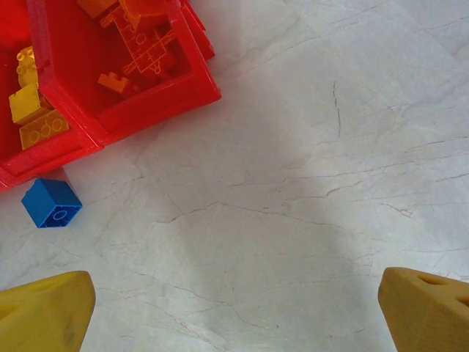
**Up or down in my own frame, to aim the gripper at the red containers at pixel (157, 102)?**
Go up.

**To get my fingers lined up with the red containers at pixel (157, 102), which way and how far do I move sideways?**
Looks like 6.2 cm to the left.

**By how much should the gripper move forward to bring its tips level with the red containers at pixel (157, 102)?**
Looks like 16.6 cm.

